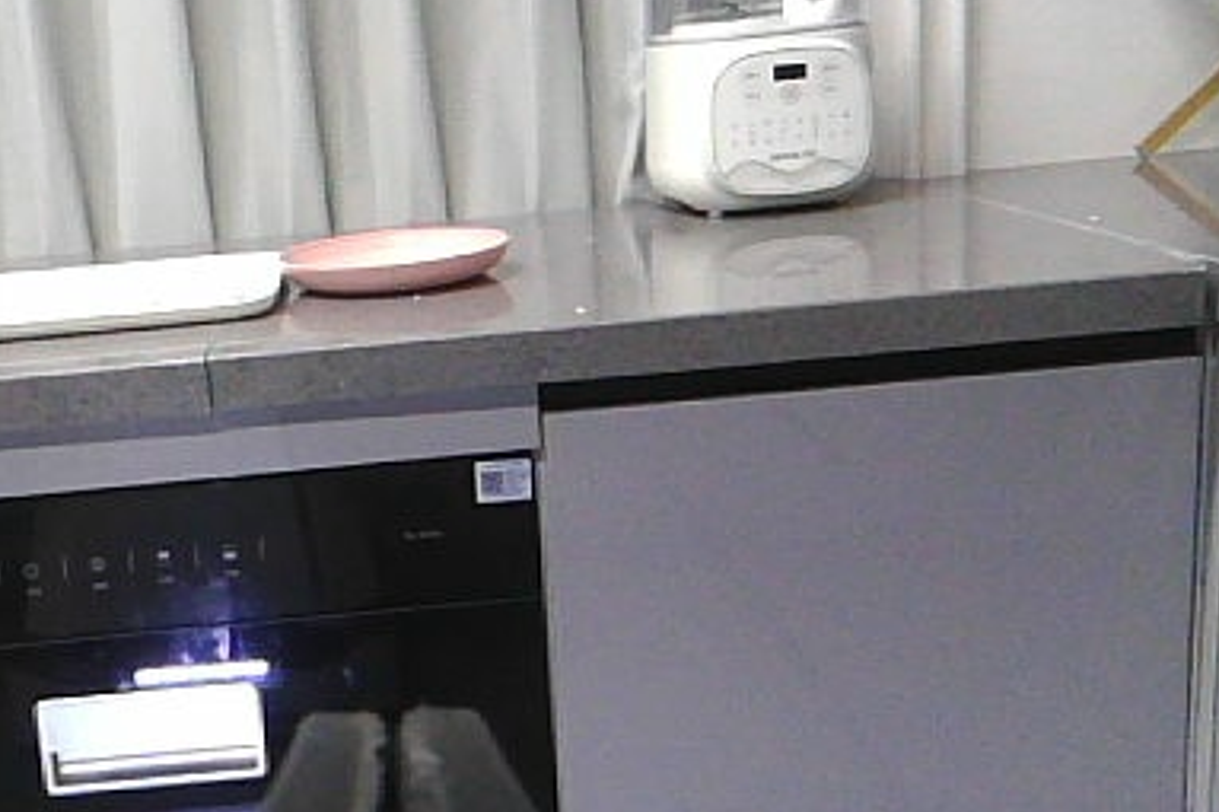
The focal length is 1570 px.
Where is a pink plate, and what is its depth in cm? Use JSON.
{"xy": [418, 259], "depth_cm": 124.2}
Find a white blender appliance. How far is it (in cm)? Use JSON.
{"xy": [759, 119], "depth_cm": 146.3}
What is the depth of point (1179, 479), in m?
1.118
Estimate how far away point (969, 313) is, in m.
1.074
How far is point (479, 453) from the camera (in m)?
1.113
